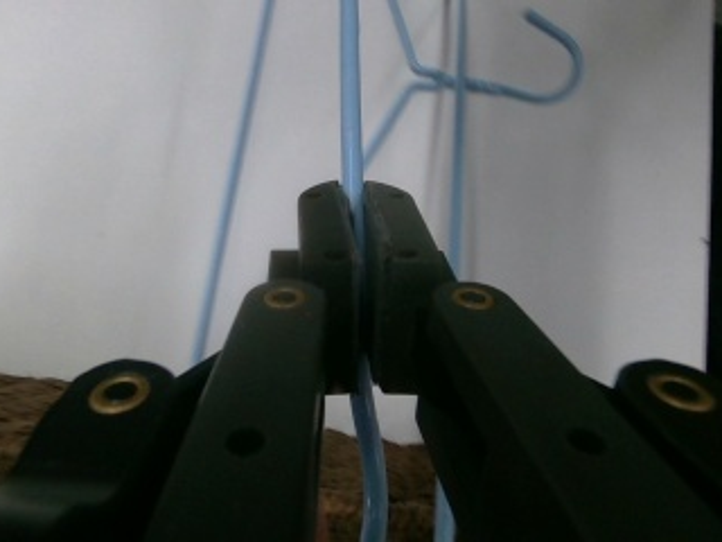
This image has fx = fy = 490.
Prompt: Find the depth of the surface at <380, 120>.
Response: approximately 30.1 centimetres

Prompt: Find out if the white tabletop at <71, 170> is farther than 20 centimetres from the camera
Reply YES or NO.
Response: YES

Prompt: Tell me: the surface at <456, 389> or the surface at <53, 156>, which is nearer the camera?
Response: the surface at <456, 389>

